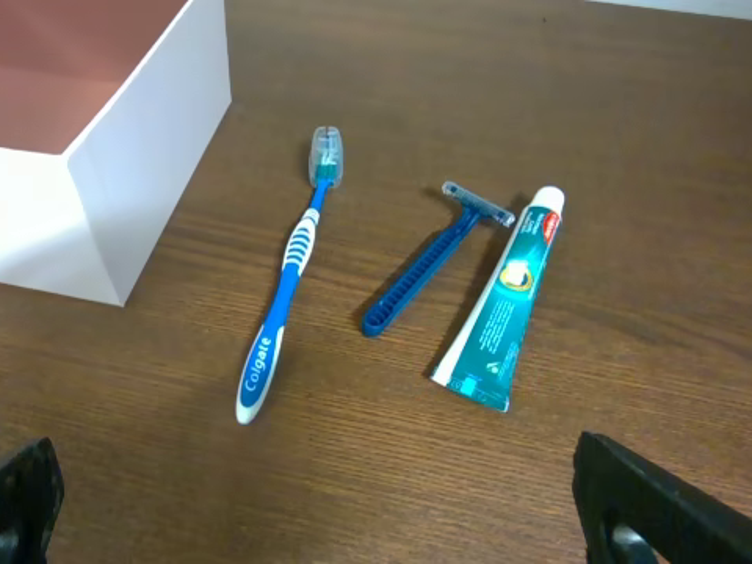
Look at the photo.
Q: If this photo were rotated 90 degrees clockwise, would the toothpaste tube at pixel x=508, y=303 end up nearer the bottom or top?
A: bottom
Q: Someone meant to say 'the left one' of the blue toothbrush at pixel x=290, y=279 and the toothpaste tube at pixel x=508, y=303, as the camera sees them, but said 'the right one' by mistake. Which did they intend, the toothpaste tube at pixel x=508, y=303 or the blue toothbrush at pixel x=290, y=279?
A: the blue toothbrush
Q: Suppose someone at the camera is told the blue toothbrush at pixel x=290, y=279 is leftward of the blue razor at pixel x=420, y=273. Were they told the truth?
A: yes
